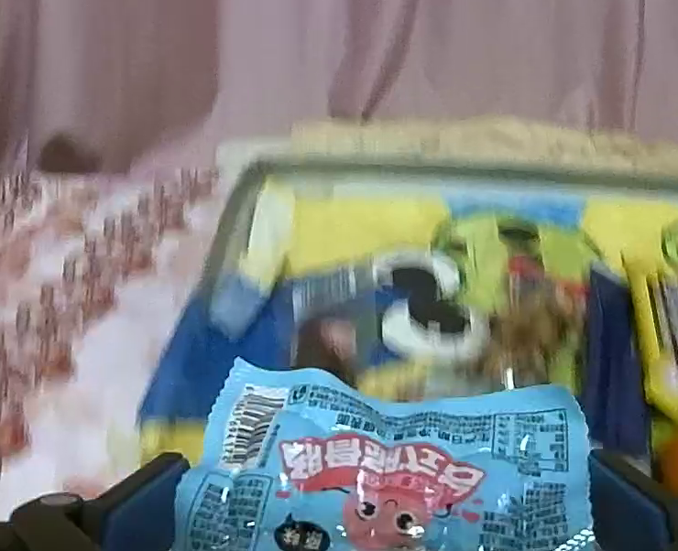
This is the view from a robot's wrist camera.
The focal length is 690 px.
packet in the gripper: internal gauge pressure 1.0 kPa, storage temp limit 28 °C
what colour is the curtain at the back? dusty pink
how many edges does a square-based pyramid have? 8 edges
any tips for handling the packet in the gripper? grip gently, don't crush or puncture it
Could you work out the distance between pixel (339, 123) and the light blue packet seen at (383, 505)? Approx. 0.503 m
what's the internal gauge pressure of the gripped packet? The packet's internal gauge pressure is 1.0 kPa.
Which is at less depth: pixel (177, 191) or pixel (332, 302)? Pixel (332, 302)
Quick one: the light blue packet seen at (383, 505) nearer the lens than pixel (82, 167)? Yes
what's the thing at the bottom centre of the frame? a sealed snack packet
